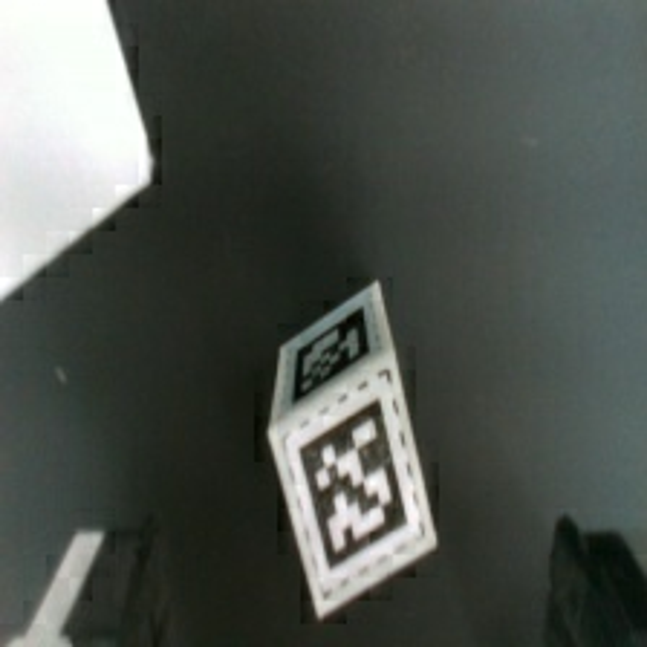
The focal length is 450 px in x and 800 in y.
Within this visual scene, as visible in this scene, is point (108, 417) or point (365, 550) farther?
point (108, 417)

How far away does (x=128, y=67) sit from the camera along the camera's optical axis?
0.119 m

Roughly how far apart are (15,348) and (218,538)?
0.217 feet

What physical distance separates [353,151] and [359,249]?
15mm

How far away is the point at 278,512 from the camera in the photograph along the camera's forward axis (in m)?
0.142

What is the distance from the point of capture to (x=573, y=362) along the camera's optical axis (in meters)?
0.134

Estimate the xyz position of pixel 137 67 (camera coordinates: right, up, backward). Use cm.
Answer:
(-5.0, 3.7, -11.9)

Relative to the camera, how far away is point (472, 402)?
0.136 metres

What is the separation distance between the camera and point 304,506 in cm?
10.8

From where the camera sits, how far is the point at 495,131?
0.402ft

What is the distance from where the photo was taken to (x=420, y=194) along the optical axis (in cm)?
12.5

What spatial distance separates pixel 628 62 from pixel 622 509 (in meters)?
0.076

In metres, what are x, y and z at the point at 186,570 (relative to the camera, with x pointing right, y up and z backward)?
(-0.045, -0.045, -0.145)

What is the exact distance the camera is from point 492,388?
13.5 cm

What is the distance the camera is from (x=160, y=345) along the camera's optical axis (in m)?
0.132

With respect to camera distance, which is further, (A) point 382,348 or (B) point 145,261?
(B) point 145,261

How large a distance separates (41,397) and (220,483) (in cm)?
5.4

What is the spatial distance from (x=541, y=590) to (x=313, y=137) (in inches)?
4.26

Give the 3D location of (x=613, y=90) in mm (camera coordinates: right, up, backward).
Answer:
(76, 34, -121)

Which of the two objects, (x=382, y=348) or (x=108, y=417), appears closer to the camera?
(x=382, y=348)

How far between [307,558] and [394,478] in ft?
0.078
